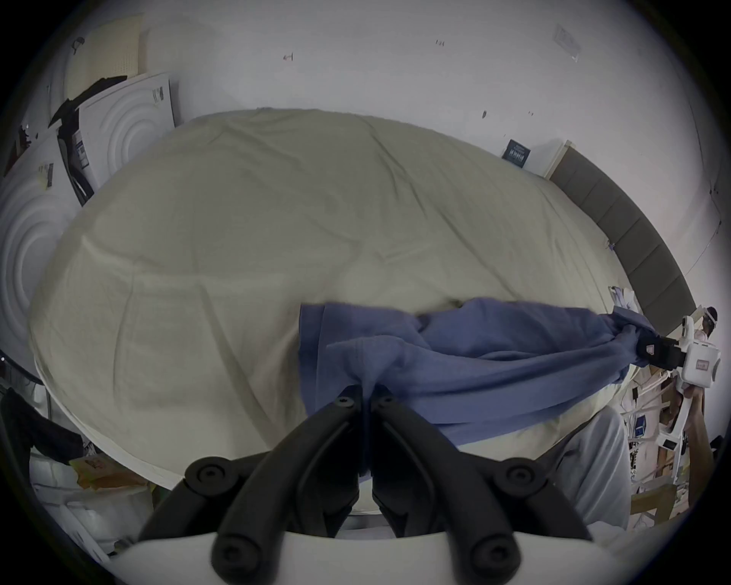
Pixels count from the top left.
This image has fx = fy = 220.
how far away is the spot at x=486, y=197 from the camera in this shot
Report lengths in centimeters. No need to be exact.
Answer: 41 cm.
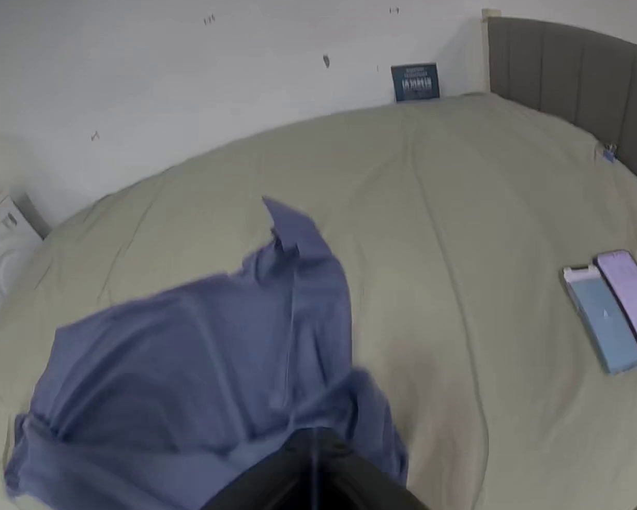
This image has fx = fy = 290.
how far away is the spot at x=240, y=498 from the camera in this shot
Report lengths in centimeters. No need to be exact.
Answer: 5 cm.
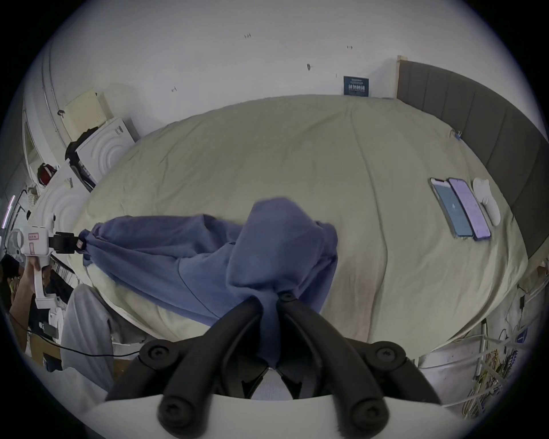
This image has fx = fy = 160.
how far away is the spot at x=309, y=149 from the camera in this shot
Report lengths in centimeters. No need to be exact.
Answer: 33 cm.
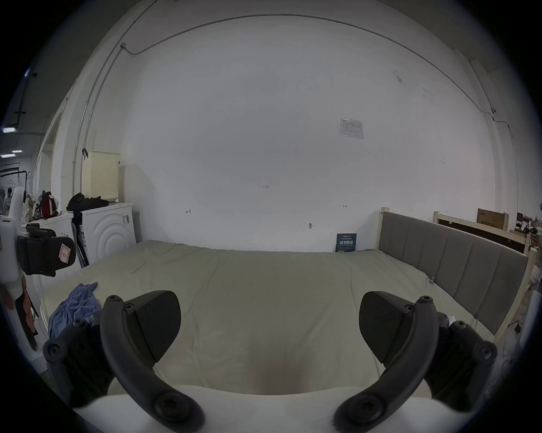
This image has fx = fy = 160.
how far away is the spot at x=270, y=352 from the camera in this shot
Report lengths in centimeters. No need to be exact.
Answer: 34 cm.
